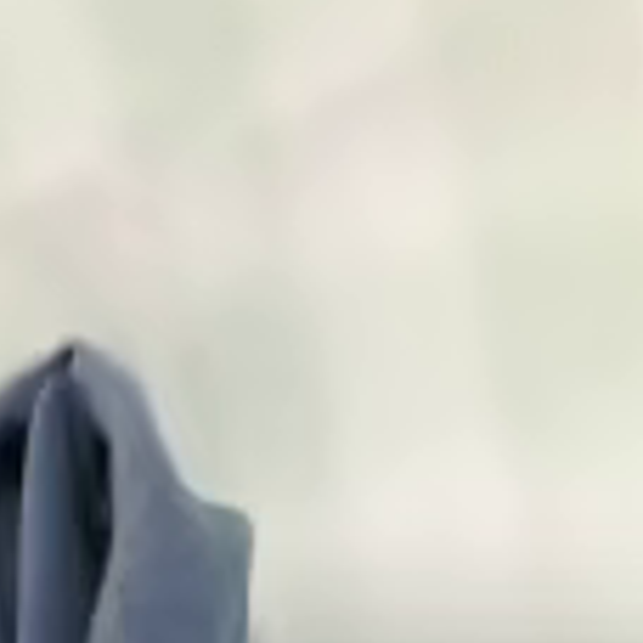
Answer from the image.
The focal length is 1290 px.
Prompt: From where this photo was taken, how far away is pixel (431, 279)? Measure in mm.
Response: about 284 millimetres

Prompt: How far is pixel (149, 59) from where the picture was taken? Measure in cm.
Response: about 30.0 centimetres

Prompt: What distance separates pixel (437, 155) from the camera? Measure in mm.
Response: about 276 millimetres

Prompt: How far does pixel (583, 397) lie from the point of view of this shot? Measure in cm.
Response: about 27.7 centimetres

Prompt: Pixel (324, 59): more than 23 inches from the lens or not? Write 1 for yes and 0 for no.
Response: 0

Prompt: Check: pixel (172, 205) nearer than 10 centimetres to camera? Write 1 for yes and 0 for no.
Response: 0

